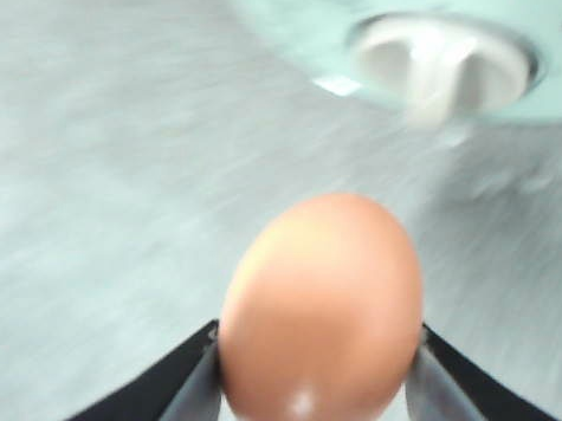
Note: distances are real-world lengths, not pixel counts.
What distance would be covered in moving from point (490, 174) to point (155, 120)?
0.461 ft

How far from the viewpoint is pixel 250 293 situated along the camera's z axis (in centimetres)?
10.7

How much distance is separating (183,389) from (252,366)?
0.044ft

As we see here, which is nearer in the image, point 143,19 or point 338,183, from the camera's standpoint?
point 338,183

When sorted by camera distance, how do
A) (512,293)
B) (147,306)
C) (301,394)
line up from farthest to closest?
(147,306), (512,293), (301,394)

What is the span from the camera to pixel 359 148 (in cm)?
20.8

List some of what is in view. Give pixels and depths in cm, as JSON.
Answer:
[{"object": "pot", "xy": [454, 20], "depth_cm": 9.9}, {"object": "egg", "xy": [322, 321], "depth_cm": 9.9}]

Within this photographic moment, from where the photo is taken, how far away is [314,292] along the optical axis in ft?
0.33

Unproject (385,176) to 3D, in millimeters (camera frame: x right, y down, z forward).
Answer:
(40, -13, 204)

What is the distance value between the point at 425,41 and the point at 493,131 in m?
0.10

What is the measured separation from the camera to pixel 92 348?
0.786 feet

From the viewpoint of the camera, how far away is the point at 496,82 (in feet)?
0.37

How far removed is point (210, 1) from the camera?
0.760ft

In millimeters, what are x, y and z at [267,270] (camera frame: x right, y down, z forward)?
(-3, 12, 107)

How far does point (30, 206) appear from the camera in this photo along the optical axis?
9.99 inches

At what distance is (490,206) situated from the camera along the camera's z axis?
191 millimetres

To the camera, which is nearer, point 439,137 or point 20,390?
point 439,137

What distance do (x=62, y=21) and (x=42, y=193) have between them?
7.8 centimetres
